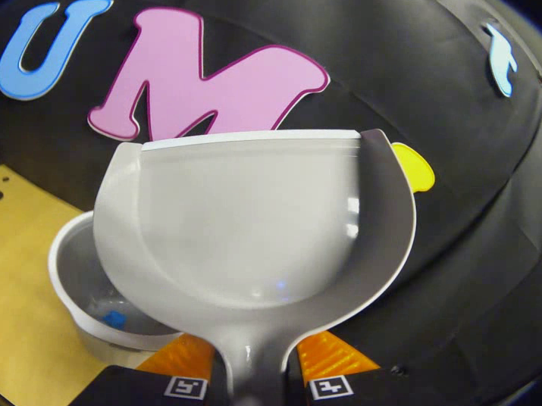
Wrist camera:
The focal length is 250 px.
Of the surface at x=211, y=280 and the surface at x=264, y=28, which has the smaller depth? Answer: surface at x=211, y=280
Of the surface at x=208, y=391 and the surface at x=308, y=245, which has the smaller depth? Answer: surface at x=208, y=391
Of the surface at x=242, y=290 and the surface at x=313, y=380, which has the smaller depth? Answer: surface at x=313, y=380
